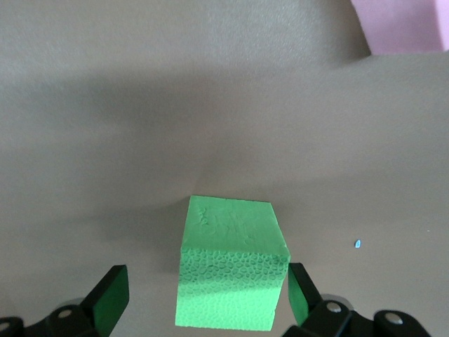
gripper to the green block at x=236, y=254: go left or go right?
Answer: right
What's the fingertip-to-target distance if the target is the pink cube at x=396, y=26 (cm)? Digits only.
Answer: 16.4
